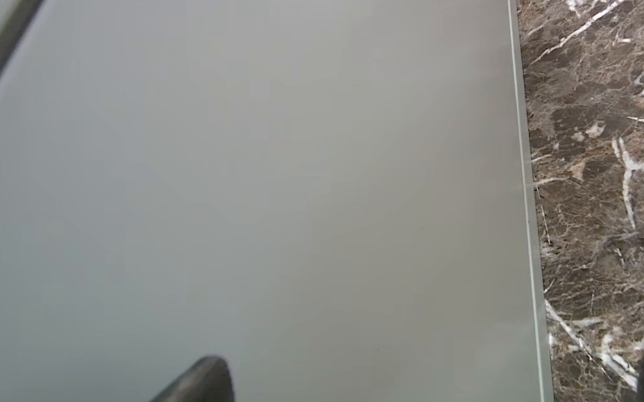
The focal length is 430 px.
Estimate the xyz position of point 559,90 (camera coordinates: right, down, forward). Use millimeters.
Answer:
(215, -93, 349)

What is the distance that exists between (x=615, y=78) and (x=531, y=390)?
24.1cm

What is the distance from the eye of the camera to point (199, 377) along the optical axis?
99 mm

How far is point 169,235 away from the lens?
5.38 inches

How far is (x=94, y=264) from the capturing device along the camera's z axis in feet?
0.406

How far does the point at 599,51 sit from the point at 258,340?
0.356 metres

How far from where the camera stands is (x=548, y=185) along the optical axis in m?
0.334

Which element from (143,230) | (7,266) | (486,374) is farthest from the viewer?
(486,374)

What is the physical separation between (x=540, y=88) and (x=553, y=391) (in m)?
0.237

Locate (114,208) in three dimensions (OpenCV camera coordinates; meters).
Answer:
(-0.050, 0.000, 0.128)

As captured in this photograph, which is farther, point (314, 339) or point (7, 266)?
point (314, 339)

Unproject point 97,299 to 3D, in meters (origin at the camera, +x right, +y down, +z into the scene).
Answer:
(-0.050, 0.020, 0.123)

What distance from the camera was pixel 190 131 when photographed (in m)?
0.144

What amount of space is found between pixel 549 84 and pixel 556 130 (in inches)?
1.86

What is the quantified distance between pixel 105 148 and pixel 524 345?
0.266 metres

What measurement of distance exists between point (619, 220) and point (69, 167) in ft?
1.058

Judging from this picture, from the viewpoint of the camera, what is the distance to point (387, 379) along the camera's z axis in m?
0.191

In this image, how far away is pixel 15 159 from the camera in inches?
4.49

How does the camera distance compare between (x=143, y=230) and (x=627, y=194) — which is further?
(x=627, y=194)

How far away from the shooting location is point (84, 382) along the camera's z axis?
0.394ft

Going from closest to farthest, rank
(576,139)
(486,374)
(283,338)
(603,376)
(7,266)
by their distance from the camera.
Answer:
1. (7,266)
2. (283,338)
3. (486,374)
4. (603,376)
5. (576,139)

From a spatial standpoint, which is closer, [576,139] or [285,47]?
[285,47]

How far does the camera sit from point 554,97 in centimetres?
35.1
